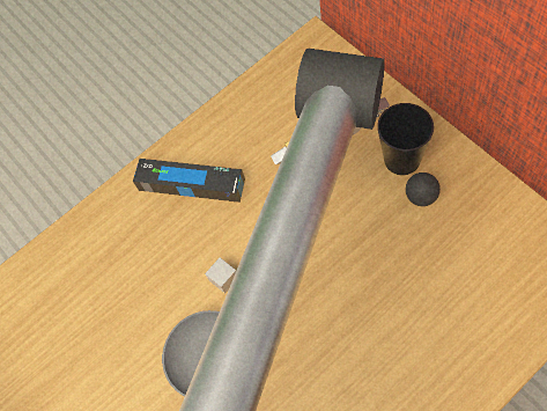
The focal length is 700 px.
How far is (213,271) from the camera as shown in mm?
1123

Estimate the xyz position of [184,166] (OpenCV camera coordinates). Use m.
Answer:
(-0.153, -0.068, 1.208)

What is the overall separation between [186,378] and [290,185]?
0.531 m

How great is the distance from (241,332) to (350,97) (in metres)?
0.282

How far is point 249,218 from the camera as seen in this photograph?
119.4 centimetres

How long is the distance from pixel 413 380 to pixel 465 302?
0.148 meters

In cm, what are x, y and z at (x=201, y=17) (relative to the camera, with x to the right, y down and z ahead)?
(-26.3, -68.7, 255.7)

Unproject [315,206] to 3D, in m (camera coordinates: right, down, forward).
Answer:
(0.039, 0.001, 0.659)

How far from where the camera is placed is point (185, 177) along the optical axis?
119.8 cm

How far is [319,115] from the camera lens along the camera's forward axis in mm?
707

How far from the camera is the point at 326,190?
0.674 m

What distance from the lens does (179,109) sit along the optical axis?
239.9cm

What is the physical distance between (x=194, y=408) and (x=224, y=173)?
674mm

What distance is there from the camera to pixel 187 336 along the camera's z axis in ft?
3.635

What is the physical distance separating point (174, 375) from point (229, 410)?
545mm

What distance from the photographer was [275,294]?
606 millimetres

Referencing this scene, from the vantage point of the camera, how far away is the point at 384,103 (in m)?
0.954
